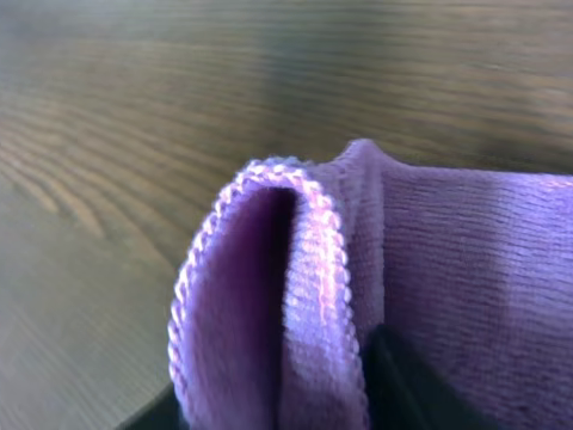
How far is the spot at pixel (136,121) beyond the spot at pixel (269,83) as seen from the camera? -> The gap is 4.9cm.
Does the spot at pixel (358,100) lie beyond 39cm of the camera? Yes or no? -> No.
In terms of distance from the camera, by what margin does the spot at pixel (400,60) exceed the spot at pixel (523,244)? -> Looks like 5.8cm.
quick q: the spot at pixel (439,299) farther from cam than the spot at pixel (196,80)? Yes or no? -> No.
